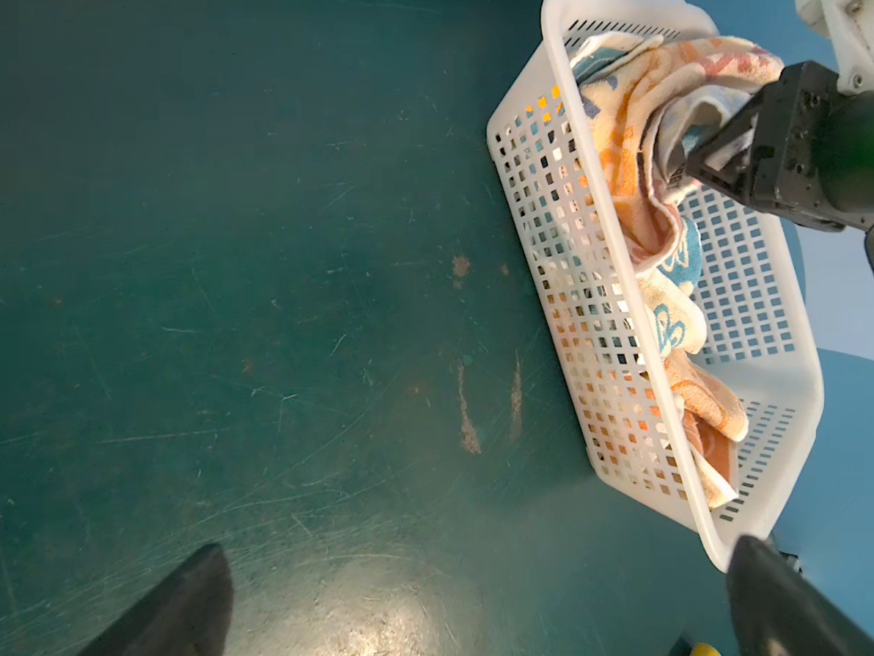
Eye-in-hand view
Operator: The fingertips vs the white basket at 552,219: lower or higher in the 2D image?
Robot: In the 2D image, the fingertips appear lower than the white basket at 552,219.
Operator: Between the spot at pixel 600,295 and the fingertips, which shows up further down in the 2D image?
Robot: The fingertips are further down in the 2D image.
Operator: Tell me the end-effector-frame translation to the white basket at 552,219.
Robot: It's 51 millimeters right, 35 millimeters down and 238 millimeters forward.
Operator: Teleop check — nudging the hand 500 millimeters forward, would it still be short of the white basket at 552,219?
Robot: no
